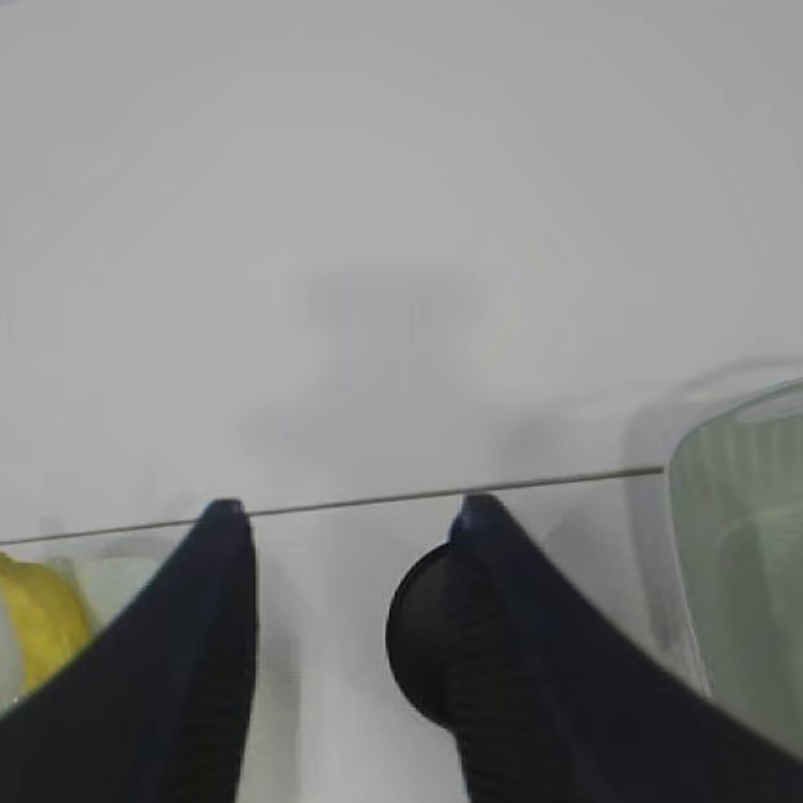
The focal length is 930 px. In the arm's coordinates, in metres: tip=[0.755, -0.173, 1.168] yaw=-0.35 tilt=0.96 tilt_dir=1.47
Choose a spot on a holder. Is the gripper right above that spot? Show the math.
Holder: at (422, 632)
Where the gripper would land: (605, 741)
Gap right in the picture ≈ -0.072 m
Gap up in the picture ≈ 0.045 m
Picture right, in the arm's axes = (cos(yaw), sin(yaw)) = (cos(-0.35), sin(-0.35)) = (0.939, -0.343)
Picture up, in the arm's axes = (-sin(yaw), cos(yaw)) = (0.343, 0.939)
Move = gap right · picture right + gap up · picture up = -0.072 · (0.939, -0.343) + 0.045 · (0.343, 0.939) = (-0.052, 0.067) m
Goal = tip + move = (0.755, -0.173) + (-0.052, 0.067) = (0.703, -0.106) m
Distance to move = √((-0.052)² + 0.067²) = 0.085 m
Lined up (within 0.02 m)? 0.085 ≥ 0.02, so no
